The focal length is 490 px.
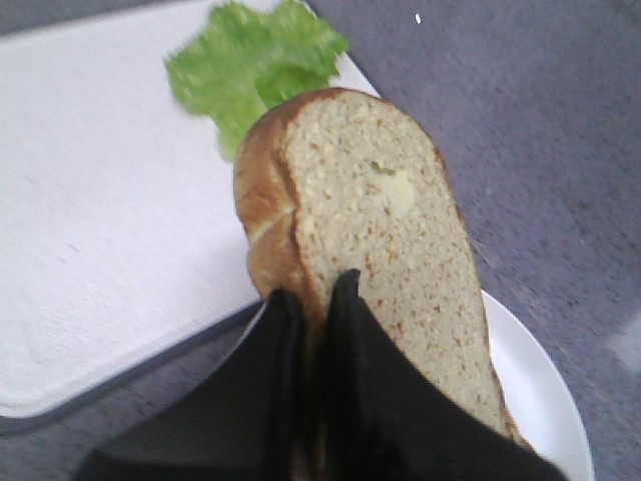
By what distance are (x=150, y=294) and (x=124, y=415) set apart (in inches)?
2.38

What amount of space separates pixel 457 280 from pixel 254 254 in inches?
2.92

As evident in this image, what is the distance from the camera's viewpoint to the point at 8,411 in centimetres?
22.6

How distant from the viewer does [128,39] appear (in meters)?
0.360

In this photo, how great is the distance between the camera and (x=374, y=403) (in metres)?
0.073

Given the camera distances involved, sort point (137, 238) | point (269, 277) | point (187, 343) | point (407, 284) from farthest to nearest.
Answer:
1. point (137, 238)
2. point (187, 343)
3. point (407, 284)
4. point (269, 277)

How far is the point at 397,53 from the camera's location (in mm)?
419

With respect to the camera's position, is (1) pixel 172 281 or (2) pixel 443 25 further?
(2) pixel 443 25

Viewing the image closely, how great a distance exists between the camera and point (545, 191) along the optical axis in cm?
36.5

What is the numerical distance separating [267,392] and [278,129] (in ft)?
0.236

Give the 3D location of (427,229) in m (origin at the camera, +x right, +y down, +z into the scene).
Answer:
(0.034, 0.004, 0.157)

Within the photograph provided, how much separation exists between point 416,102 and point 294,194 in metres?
0.296

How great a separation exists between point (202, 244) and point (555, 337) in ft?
0.725

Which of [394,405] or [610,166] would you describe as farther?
[610,166]

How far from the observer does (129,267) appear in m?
0.272

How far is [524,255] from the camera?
13.03 inches

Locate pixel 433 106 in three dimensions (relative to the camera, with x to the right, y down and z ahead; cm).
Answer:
(8.9, -8.9, 39.3)

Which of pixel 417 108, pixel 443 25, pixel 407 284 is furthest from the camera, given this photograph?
pixel 443 25

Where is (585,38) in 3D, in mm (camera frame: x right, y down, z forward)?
(256, -174, 481)

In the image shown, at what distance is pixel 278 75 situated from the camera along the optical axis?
0.347 m

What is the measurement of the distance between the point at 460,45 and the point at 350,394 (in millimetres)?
417

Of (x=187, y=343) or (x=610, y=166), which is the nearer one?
(x=187, y=343)

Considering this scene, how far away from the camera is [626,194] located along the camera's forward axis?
0.378m
